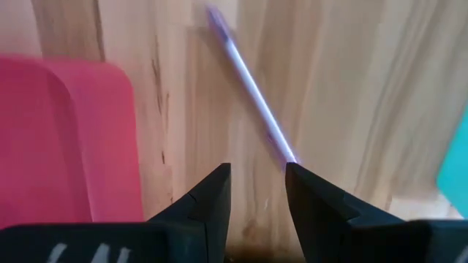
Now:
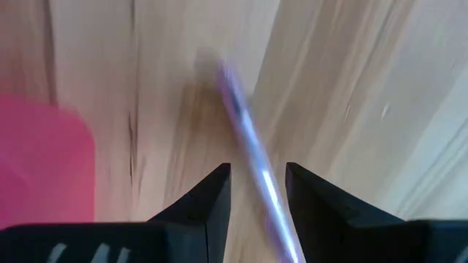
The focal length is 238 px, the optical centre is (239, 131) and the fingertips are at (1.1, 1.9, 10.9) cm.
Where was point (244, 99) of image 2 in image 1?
[228, 30]
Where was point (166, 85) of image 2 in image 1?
[175, 30]
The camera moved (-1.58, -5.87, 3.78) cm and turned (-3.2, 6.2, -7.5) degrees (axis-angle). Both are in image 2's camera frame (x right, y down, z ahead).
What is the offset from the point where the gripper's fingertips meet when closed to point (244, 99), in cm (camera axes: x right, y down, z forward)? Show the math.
Same point in image 1: (228, 30)
Lens distortion: small
Corrected for the turn = (228, 30) rotated by (3.2, -6.2, 7.5) degrees = (216, 11)
Shift in y = 11 − 99 = -88 px
Pixels from centre = 11 − 131 = -120 px
Depth = (focal length × move down − pixels from centre × move ahead) ÷ shift = (238 × (-5.87) − (-120) × 3.78) ÷ (-88) = (-1397.06 − (-453.6)) ÷ (-88) = -943.46 ÷ (-88) = 10.7 cm
Right of the camera = (x − centre x) × depth ÷ focal length = (244 − 239) × 10.7 ÷ 238 = 0.2 cm
Down from the camera = (y − centre y) × depth ÷ focal length = (99 − 131) × 10.7 ÷ 238 = -1.4 cm
From the fingertips = (right, down, depth) − fingertips = (0.2, -1.4, 10.7) − (1.1, 1.9, 10.9) = (-0.9, -3.3, -0.2) cm
Between the fingers? no
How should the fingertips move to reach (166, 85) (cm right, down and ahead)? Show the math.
Same point in image 1: (175, 30)
Lens distortion: small
Corrected for the turn = (175, 30) rotated by (3.2, -6.2, 7.5) degrees = (160, 0)
Shift in y = 0 − 85 = -85 px
Pixels from centre = 0 − 131 = -131 px
Depth = (focal length × move down − pixels from centre × move ahead) ÷ shift = (238 × (-5.87) − (-131) × 3.78) ÷ (-85) = (-1397.06 − (-495.18)) ÷ (-85) = -901.88 ÷ (-85) = 10.6 cm
Right of the camera = (x − centre x) × depth ÷ focal length = (166 − 239) × 10.6 ÷ 238 = -3.3 cm
Down from the camera = (y − centre y) × depth ÷ focal length = (85 − 131) × 10.6 ÷ 238 = -2.0 cm
From the fingertips = (right, down, depth) − fingertips = (-3.3, -2.0, 10.6) − (1.1, 1.9, 10.9) = (-4.4, -3.9, -0.3) cm
Between the fingers? no
